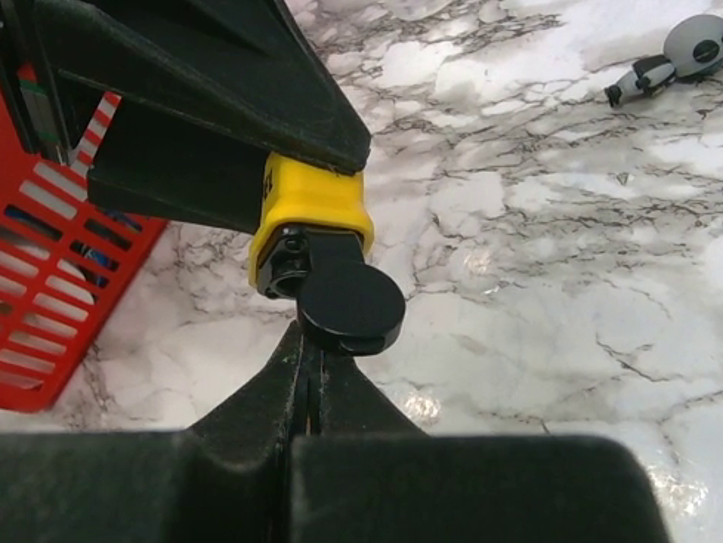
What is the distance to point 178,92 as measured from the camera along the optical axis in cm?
13.4

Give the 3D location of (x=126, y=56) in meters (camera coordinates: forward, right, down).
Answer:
(0.126, -0.053, -0.048)

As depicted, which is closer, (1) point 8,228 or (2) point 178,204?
(2) point 178,204

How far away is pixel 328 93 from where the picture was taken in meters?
0.15

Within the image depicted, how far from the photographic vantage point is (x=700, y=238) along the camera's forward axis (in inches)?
9.00

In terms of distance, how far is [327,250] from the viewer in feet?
0.45

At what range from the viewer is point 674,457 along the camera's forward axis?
199mm

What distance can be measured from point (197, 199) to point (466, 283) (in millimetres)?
142

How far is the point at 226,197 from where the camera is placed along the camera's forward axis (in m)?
0.19

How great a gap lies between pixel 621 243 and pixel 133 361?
313 mm

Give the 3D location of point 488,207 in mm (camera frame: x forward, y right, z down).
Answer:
(292, 63, -32)

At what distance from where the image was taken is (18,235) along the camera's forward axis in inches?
14.57

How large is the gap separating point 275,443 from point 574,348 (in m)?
0.19

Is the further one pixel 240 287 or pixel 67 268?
pixel 67 268

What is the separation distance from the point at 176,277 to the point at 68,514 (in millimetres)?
402

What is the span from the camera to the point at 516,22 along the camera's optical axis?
1.139 ft

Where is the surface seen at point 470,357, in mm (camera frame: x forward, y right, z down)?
(258, 48, 38)

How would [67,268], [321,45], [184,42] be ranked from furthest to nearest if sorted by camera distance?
[321,45] → [67,268] → [184,42]

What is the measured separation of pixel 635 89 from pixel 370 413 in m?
0.23

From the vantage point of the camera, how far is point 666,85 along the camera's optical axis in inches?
10.35

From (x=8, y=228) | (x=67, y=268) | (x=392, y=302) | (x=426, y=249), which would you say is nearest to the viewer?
(x=392, y=302)

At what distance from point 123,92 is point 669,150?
0.737 feet

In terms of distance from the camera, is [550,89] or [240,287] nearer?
[550,89]
